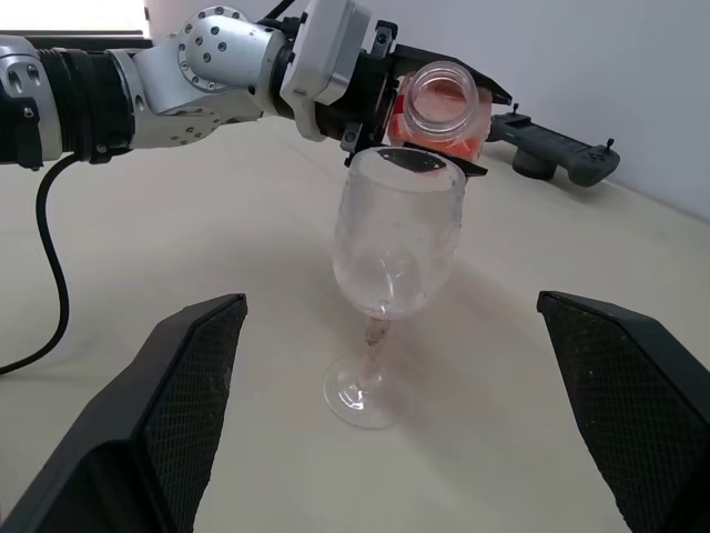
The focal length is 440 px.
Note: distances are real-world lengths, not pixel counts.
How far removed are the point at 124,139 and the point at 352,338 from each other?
8.53 inches

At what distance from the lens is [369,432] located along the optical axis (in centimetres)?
28.8

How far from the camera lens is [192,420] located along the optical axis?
7.1 centimetres

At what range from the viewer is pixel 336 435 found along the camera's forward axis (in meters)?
0.284

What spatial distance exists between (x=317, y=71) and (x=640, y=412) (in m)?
0.192

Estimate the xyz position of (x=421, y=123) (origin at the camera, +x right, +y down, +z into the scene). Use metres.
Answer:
(0.039, -0.079, 0.242)

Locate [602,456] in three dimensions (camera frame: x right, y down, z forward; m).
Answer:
(0.046, 0.034, 0.078)

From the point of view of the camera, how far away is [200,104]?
27.4 cm

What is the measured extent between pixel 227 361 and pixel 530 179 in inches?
25.55

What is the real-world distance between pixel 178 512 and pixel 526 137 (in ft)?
2.228

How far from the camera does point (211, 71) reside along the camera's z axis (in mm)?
260

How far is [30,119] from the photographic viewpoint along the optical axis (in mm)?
243

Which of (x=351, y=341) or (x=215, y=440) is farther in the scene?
(x=351, y=341)

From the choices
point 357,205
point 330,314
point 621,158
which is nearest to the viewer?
point 357,205

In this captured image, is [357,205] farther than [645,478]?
Yes

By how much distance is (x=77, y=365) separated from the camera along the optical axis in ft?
1.019

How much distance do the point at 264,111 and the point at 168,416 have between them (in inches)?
9.78

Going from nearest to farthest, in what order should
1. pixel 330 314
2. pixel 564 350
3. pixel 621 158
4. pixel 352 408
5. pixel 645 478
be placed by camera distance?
pixel 645 478
pixel 564 350
pixel 352 408
pixel 330 314
pixel 621 158

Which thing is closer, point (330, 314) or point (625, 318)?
point (625, 318)

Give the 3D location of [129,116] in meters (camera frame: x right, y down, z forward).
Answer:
(-0.138, -0.094, 0.270)

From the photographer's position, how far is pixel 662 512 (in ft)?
0.211

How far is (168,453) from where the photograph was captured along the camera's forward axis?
6.3cm
